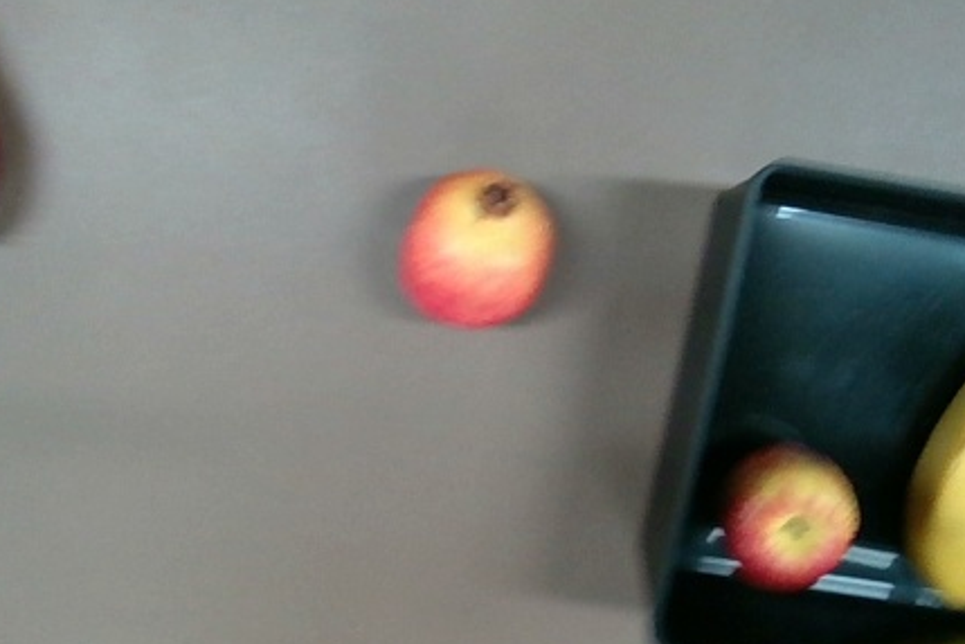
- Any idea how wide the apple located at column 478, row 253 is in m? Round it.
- Maybe 0.07 metres.
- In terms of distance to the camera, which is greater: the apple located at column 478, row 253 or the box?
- The box is further.
